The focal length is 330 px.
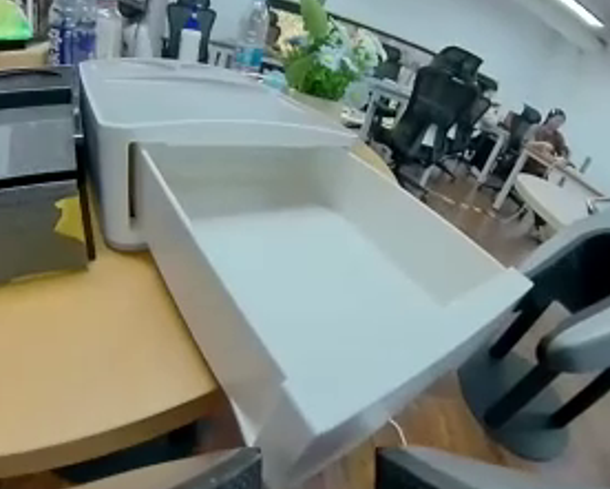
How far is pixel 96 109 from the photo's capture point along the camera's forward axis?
0.615 feet

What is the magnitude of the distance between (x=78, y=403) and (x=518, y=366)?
1.670 metres

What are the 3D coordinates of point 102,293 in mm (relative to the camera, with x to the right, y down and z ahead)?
(-119, 27, 178)

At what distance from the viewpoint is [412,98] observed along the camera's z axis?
7.289 feet

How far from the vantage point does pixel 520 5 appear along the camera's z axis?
3.217 metres

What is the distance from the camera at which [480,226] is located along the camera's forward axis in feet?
9.331

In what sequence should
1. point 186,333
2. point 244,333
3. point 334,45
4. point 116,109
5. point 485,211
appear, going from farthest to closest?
point 485,211 → point 334,45 → point 116,109 → point 186,333 → point 244,333

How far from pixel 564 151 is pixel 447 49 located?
7.103 ft

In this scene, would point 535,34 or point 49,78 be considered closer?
point 49,78

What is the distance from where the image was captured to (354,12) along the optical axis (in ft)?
11.520

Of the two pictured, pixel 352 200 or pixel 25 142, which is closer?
pixel 25 142

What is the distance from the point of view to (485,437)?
97.5cm

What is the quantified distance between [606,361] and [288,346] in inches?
6.60

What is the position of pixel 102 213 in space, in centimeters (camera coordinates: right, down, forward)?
(-13.0, -2.2, 19.7)

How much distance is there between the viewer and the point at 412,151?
2.392 metres

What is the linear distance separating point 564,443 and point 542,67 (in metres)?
4.501

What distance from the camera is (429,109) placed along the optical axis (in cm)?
220.0

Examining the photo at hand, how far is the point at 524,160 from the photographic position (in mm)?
2962

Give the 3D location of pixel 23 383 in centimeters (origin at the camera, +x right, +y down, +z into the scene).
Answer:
(-13.1, 6.1, 11.9)

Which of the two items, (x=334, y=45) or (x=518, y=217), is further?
(x=518, y=217)

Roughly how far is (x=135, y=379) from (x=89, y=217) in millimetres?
101

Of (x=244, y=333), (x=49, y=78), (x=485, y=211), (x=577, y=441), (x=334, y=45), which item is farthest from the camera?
(x=485, y=211)

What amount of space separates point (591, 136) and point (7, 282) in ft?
16.287
